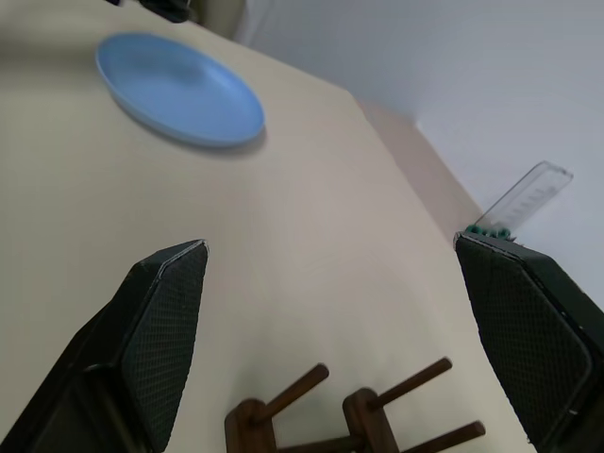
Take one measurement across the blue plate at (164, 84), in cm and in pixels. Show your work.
Real span ≈ 18.6 cm
Edges: (97, 51), (259, 132)
Span in pixels = √((259 − 97)² + (132 − 51)²) = 181 px
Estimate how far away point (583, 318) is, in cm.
6.1
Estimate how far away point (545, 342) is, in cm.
6.6
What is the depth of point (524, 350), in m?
0.07
